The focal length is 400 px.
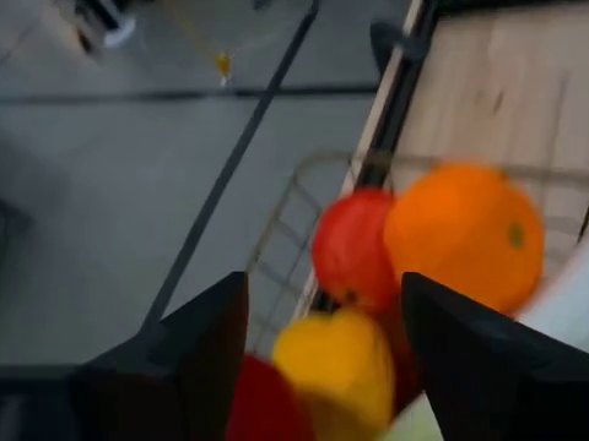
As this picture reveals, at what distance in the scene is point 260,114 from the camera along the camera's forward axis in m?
1.841

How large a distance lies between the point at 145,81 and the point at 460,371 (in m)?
2.711

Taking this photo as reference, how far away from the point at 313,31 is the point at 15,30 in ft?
9.530

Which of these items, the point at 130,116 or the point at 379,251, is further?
the point at 130,116

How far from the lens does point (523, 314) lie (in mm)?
152

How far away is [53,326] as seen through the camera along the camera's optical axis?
1.651 metres

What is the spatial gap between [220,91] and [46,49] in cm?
231.8

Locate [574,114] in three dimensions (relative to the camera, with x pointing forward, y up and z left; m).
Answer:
(0.332, 0.089, -0.236)

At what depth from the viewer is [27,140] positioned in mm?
2652

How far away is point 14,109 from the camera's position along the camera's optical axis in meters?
2.993

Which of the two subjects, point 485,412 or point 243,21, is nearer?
point 485,412

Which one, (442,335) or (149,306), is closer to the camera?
(442,335)

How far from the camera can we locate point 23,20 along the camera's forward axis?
134.13 inches

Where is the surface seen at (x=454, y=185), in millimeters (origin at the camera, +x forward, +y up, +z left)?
(168, 15, -68)

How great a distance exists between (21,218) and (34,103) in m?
1.176

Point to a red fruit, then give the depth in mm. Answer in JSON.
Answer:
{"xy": [351, 250], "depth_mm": 215}

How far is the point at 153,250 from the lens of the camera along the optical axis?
1651 millimetres

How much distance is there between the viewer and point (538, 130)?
337 mm

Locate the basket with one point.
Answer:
(282, 233)

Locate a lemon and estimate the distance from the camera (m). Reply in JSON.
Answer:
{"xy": [333, 366], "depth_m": 0.190}
